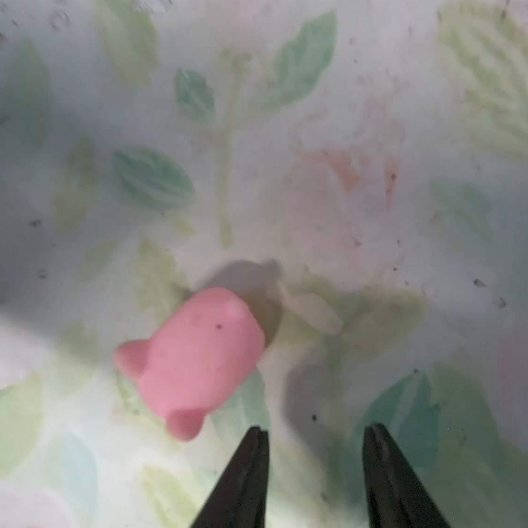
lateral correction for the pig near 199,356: Left by 3.3 cm.
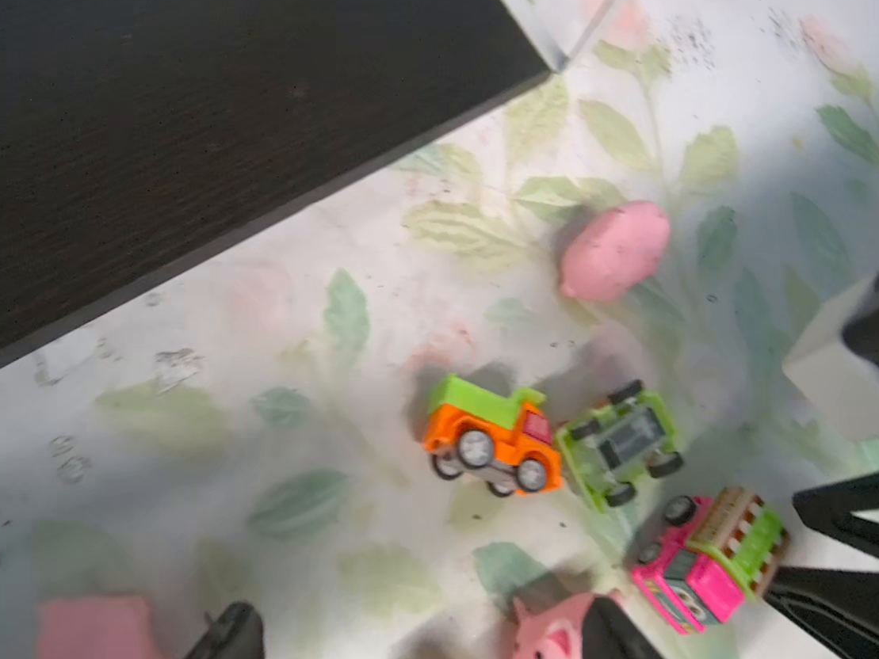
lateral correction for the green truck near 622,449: Right by 7.0 cm.
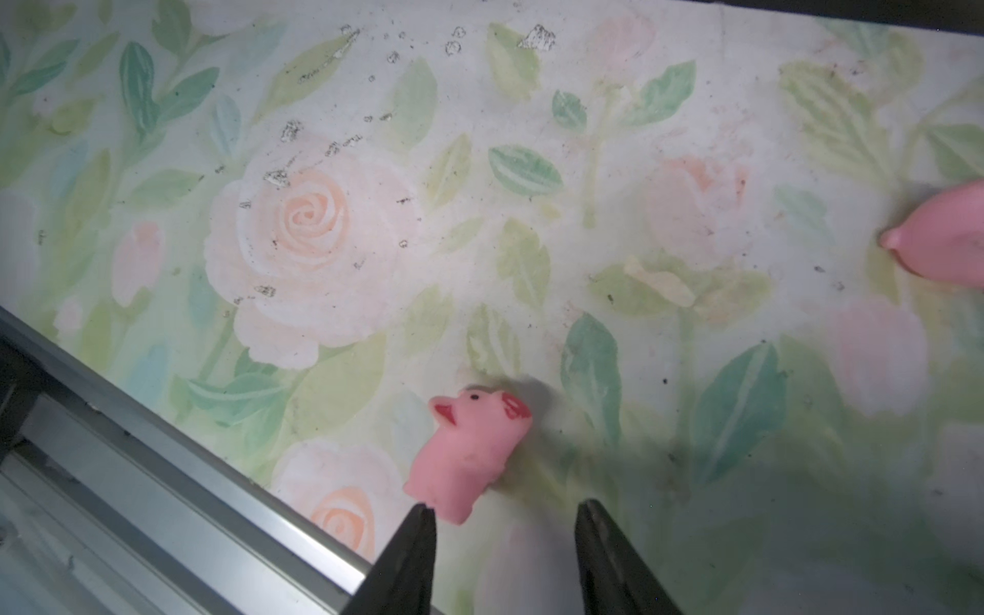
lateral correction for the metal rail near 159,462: Left by 15.8 cm.
